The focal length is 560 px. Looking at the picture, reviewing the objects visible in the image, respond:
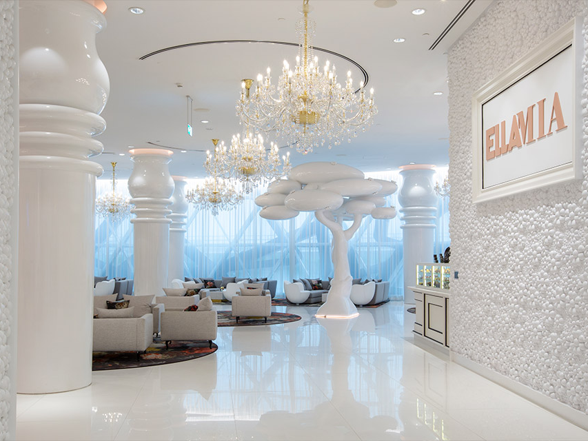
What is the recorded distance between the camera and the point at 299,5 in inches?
238

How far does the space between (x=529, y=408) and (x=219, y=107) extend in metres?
7.34

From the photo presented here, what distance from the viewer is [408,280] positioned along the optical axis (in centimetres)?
1664

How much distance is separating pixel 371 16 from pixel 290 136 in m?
5.54

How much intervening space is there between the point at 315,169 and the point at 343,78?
2784 mm

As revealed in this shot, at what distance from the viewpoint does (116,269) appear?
20.1 metres

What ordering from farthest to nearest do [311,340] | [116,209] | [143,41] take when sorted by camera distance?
[116,209] → [311,340] → [143,41]

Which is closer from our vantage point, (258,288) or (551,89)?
(551,89)

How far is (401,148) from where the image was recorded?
14.1 meters

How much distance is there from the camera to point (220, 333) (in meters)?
9.92

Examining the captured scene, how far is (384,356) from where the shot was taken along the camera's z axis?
24.7ft

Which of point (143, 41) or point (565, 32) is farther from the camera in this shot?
point (143, 41)

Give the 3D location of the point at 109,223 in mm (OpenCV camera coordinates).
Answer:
(-6731, 114, 20367)

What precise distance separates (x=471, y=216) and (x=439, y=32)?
2.26 m

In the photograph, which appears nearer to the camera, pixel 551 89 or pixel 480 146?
pixel 551 89

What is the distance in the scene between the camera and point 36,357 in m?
5.54

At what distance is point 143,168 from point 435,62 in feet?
27.9

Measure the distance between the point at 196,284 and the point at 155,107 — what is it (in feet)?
21.3

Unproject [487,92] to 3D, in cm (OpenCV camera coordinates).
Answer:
(213, -141, 623)

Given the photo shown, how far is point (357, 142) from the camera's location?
13342 millimetres

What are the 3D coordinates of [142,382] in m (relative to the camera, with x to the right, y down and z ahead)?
(-1.64, 1.76, 6.04)

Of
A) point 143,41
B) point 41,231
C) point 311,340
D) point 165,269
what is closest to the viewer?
point 41,231

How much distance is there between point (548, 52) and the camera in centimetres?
495
